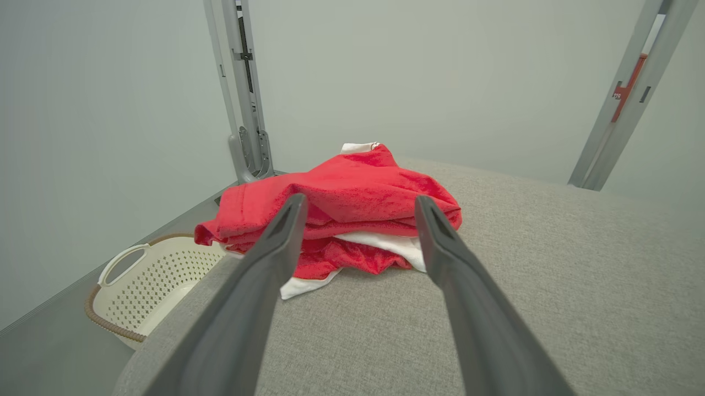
estimated depth of the point at (81,359) - 0.527 m
est. distance the point at (81,359) to the point at (160,95) - 0.616 m
farther from camera (the point at (463,142) vs the point at (49,187)) - the point at (463,142)
how much farther the point at (150,263) is than the point at (635,286) - 0.359 m
farther item, the point at (160,95) vs the point at (95,43) - the point at (160,95)
dist the point at (150,263) to the point at (49,187) - 0.245 m
